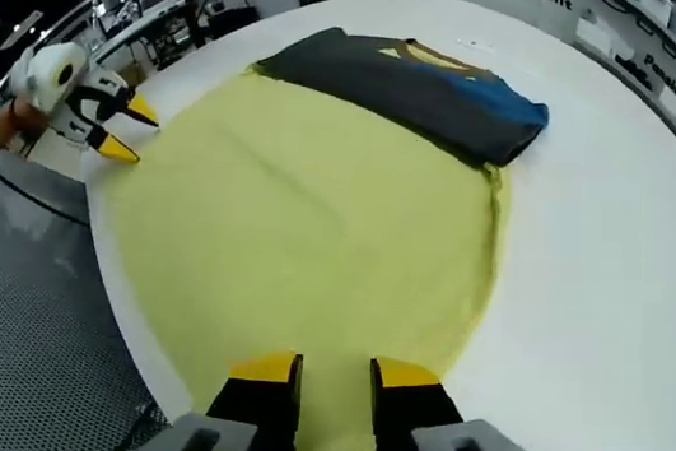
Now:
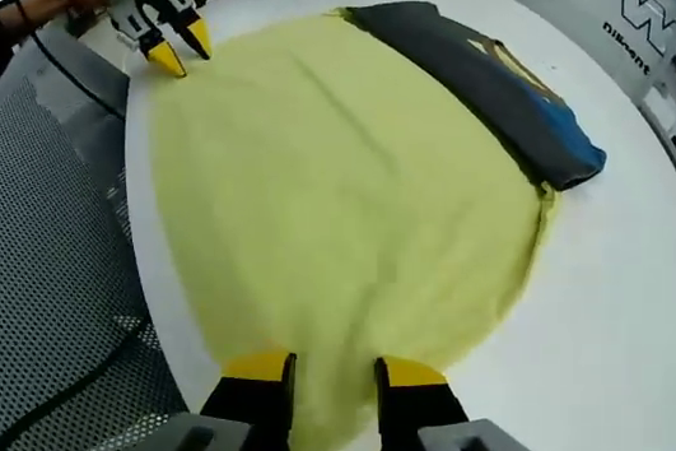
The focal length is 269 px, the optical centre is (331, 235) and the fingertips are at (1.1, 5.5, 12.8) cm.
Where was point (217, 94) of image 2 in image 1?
[164, 177]
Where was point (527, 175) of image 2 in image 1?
[468, 163]
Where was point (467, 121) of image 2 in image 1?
[394, 134]
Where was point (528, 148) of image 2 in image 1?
[460, 136]
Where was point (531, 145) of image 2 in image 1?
[463, 132]
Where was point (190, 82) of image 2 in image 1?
[142, 167]
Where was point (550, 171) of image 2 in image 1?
[489, 149]
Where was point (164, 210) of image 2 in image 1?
[143, 303]
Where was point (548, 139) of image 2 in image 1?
[479, 118]
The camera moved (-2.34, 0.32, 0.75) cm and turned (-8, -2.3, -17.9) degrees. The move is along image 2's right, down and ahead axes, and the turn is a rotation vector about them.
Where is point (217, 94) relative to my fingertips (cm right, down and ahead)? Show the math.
Same point in image 1: (164, 177)
Lens distortion: too large to triangulate
Estimated depth ≈ 18.7 cm
Right of the camera ≈ -9.6 cm
Down from the camera ≈ -11.7 cm
From the fingertips = (right, down, depth) − fingertips = (-9.6, -11.7, 18.7) − (1.1, 5.5, 12.8) = (-10.7, -17.2, 5.9) cm
Between the fingers? no
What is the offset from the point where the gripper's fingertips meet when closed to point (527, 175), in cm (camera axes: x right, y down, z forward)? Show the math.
Same point in image 1: (468, 163)
Lens distortion: too large to triangulate
Estimated depth ≈ 16.4 cm
Right of the camera ≈ 15.1 cm
Down from the camera ≈ -4.6 cm
From the fingertips = (right, down, depth) − fingertips = (15.1, -4.6, 16.4) − (1.1, 5.5, 12.8) = (14.0, -10.1, 3.6) cm
Between the fingers? no
